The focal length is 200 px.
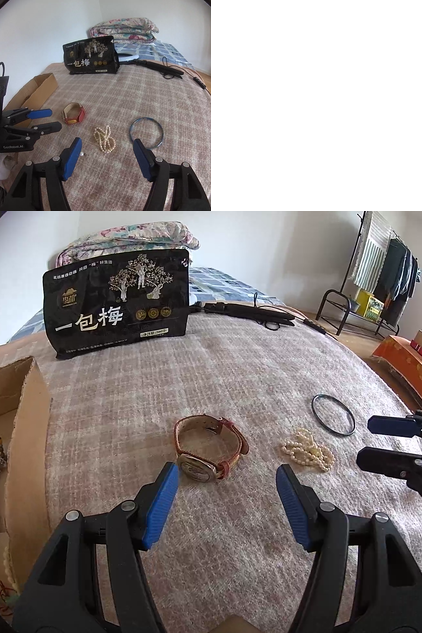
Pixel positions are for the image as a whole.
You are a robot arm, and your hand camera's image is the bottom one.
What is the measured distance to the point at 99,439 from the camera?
6.62 inches

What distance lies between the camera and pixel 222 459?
171 millimetres

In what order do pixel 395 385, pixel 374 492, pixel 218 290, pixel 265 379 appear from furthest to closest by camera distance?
1. pixel 395 385
2. pixel 218 290
3. pixel 265 379
4. pixel 374 492

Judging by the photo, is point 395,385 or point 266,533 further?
point 395,385

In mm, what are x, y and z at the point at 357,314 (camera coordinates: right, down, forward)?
(1421, -1057, 1358)

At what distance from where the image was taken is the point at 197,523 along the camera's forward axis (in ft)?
0.436

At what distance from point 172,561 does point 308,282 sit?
223.0cm

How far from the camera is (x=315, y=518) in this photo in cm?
6.7

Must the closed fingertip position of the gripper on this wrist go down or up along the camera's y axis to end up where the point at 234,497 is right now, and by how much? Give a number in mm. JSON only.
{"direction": "down", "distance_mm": 29}

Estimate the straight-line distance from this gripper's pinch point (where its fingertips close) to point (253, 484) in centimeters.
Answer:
4.3

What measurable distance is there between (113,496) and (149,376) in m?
0.149

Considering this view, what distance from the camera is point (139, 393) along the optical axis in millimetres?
212

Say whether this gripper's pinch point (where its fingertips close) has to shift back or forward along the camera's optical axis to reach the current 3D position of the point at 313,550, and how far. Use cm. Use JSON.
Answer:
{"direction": "back", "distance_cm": 7.3}

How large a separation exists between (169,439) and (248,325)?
30.9 cm

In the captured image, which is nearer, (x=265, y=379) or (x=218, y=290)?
(x=265, y=379)

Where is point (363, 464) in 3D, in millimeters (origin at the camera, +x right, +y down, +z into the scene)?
(107, 31, 110)

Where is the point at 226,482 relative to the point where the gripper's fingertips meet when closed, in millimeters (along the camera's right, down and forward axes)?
(3, 18, 27)

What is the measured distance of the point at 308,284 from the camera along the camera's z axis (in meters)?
1.475

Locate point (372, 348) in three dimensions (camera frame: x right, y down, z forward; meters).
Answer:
(1.610, -0.728, 1.425)

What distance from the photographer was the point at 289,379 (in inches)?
10.13

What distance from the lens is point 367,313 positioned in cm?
134.9

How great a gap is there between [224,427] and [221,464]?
39mm

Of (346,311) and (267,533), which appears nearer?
(267,533)

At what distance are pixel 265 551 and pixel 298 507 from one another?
74 millimetres

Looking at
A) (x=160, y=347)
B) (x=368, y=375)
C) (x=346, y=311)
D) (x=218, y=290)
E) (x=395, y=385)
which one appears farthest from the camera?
(x=346, y=311)

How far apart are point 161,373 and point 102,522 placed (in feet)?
0.650

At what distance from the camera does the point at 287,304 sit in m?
1.651
